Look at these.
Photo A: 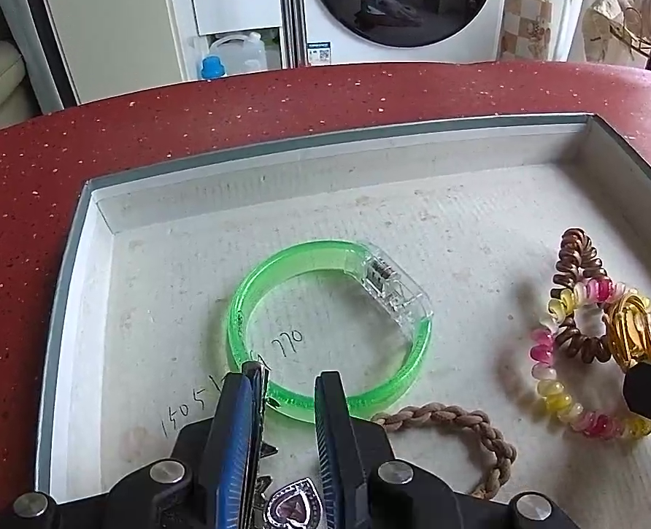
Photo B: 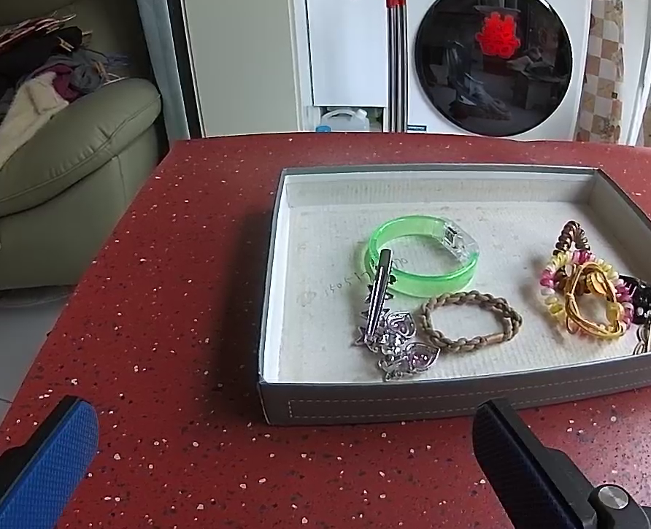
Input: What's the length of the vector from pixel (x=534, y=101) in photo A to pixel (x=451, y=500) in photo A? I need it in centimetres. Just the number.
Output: 32.3
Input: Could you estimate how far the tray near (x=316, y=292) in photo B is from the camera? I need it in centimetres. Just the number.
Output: 28.5
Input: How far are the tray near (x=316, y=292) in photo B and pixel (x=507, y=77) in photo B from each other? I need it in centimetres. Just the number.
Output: 120.0
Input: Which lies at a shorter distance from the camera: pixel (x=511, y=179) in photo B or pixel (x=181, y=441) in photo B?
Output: pixel (x=181, y=441) in photo B
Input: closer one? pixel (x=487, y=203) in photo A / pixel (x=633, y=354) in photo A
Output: pixel (x=633, y=354) in photo A
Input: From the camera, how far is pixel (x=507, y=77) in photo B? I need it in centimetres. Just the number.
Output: 118.3
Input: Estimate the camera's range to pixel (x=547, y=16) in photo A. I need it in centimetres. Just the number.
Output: 110.4
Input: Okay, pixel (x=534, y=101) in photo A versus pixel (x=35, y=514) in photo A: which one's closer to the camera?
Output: pixel (x=35, y=514) in photo A
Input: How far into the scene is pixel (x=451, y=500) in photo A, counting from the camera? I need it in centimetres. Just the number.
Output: 7.0
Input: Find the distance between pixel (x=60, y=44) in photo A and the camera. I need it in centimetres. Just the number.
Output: 73.9
